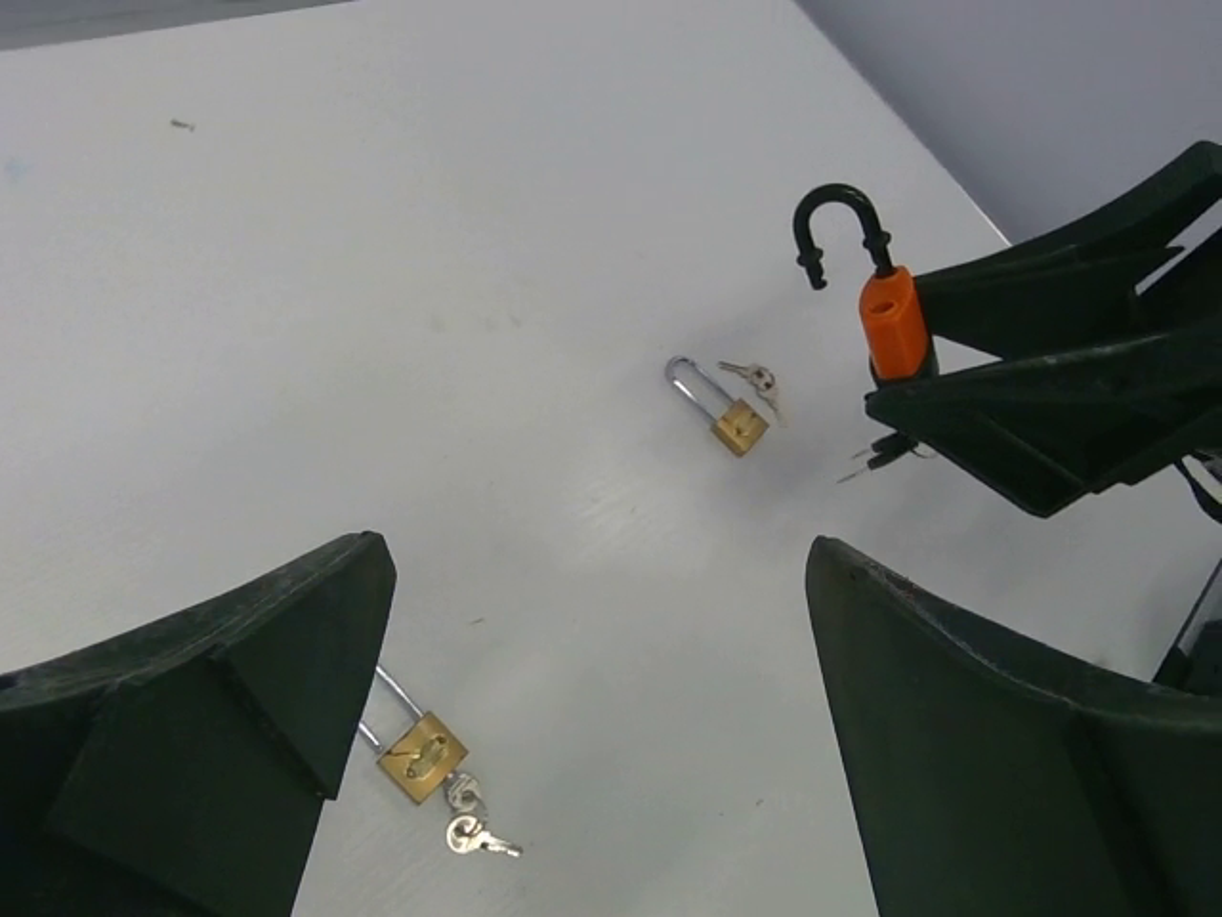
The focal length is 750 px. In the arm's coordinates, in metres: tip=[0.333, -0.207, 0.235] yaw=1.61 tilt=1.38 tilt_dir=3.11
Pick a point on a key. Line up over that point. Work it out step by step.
Key: pixel (468, 835)
Spot straight below the gripper: (434, 711)
Offset right in the image: about 0.022 m
Offset up in the image: about -0.050 m
Image right, in the arm's axes = (cos(yaw), sin(yaw)) = (cos(1.61), sin(1.61)) = (-0.039, 0.999)
Image up, in the arm's axes = (-sin(yaw), cos(yaw)) = (-0.999, -0.039)
Move = offset right * image right + offset up * image up = 0.022 * (-0.039, 0.999) + (-0.050) * (-0.999, -0.039) = (0.049, 0.024) m
Target = tip + move = (0.333, -0.207) + (0.049, 0.024) = (0.382, -0.183) m
Distance to move = sqrt(0.049^2 + 0.024^2) = 0.055 m
Lined up to begin with (within 0.02 m)? 0.055 >= 0.02, so no
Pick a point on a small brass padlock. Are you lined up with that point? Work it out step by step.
Small brass padlock: pixel (739, 428)
Spot straight below the gripper: (434, 711)
Offset right in the image: about 0.162 m
Offset up in the image: about 0.177 m
Image right, in the arm's axes = (cos(yaw), sin(yaw)) = (cos(1.61), sin(1.61)) = (-0.039, 0.999)
Image up, in the arm's axes = (-sin(yaw), cos(yaw)) = (-0.999, -0.039)
Move = offset right * image right + offset up * image up = 0.162 * (-0.039, 0.999) + 0.177 * (-0.999, -0.039) = (-0.183, 0.155) m
Target = tip + move = (0.333, -0.207) + (-0.183, 0.155) = (0.150, -0.052) m
Distance to move = sqrt((-0.183)^2 + 0.155^2) = 0.240 m
Lined up (within 0.02 m)? 0.240 >= 0.02, so no
